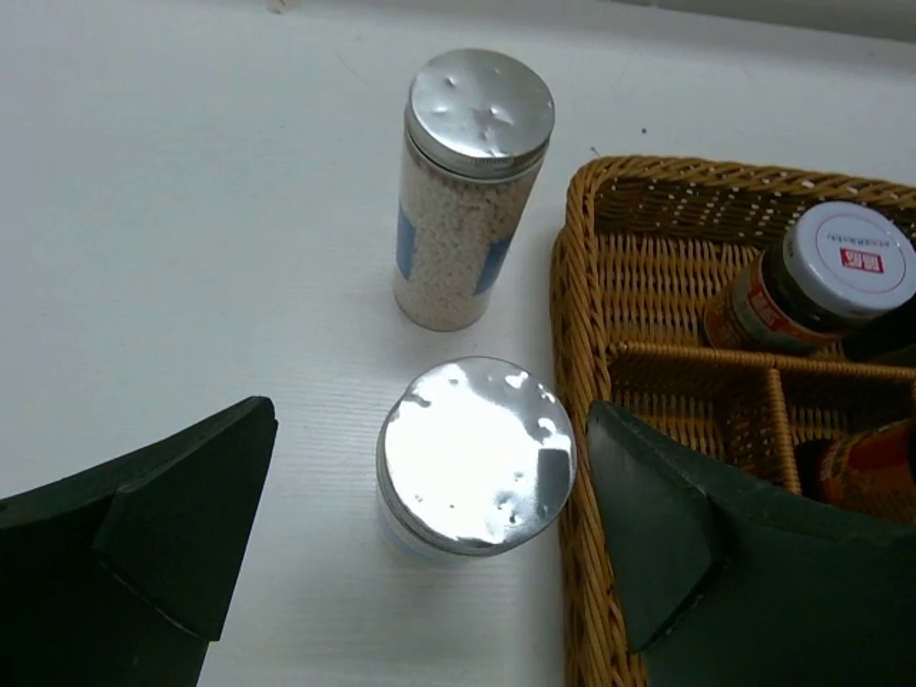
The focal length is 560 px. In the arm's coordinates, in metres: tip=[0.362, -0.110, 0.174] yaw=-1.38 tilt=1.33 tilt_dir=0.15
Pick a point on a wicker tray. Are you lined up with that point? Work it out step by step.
Wicker tray: at (660, 229)
Going straight down, the gripper lands at: (421, 426)
Gap right in the picture ≈ 0.169 m
Gap up in the picture ≈ 0.184 m
Picture right, in the arm's axes = (cos(yaw), sin(yaw)) = (cos(-1.38), sin(-1.38)) = (0.190, -0.982)
Picture up, in the arm's axes = (-sin(yaw), cos(yaw)) = (0.982, 0.190)
Move = gap right · picture right + gap up · picture up = 0.169 · (0.190, -0.982) + 0.184 · (0.982, 0.190) = (0.213, -0.131) m
Target = tip + move = (0.362, -0.110) + (0.213, -0.131) = (0.575, -0.241) m
Distance to move = √(0.213² + (-0.131)²) = 0.250 m
Lined up (within 0.02 m)? 0.250 ≥ 0.02, so no
